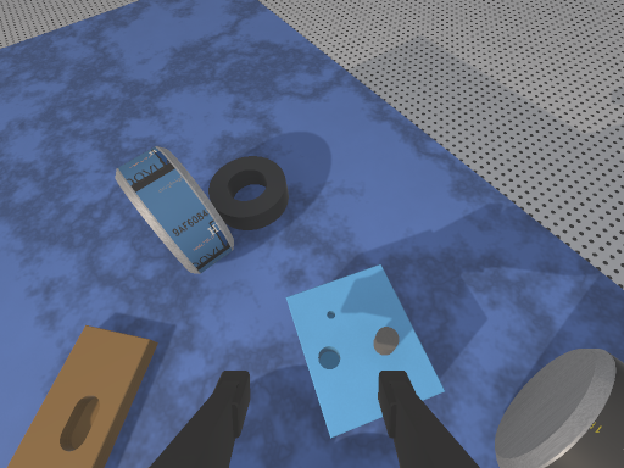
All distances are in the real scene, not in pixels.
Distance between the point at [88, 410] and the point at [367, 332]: 7.0 inches
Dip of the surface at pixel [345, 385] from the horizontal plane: 0°
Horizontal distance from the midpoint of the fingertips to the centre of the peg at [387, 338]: 1.6 inches
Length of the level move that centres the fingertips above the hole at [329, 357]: 0.7 inches
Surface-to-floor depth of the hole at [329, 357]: 0.5 inches
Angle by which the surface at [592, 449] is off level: 26°
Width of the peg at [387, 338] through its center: 0.4 inches
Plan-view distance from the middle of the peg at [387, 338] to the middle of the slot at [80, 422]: 7.0 inches
